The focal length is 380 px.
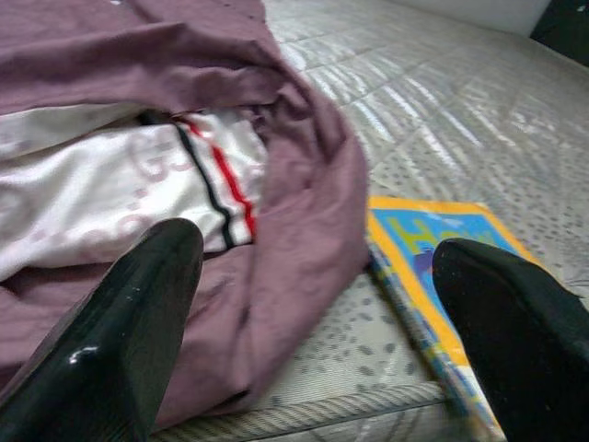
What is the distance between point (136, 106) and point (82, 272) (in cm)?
9.2

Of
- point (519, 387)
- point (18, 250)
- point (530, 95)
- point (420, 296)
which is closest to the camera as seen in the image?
point (519, 387)

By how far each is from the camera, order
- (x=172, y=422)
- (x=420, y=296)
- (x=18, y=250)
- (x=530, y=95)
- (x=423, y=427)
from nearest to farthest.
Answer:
(x=172, y=422) → (x=18, y=250) → (x=423, y=427) → (x=420, y=296) → (x=530, y=95)

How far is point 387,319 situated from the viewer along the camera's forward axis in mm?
235

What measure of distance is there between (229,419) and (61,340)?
0.127 meters

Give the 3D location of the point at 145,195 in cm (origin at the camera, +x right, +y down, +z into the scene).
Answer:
(-8.0, -1.3, 19.7)

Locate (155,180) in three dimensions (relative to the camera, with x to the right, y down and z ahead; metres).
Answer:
(-0.077, -0.022, 0.204)

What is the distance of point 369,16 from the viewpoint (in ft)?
3.378

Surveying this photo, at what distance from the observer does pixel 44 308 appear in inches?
6.20

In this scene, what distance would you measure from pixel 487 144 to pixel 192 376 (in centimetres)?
51.4

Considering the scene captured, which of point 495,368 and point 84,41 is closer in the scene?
point 495,368

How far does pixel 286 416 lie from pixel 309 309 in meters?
0.054

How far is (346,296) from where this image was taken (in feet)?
0.787

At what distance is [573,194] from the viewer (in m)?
0.467

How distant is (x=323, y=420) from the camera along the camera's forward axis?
179 millimetres

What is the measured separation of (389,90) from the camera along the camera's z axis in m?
0.583

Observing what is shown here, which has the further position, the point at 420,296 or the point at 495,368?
the point at 420,296

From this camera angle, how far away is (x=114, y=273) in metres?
0.069

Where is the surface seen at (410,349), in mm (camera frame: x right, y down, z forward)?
(67, 77, 223)

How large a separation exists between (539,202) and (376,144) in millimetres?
197

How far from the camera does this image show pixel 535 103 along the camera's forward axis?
77.4 centimetres

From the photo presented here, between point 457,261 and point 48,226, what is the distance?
0.565ft
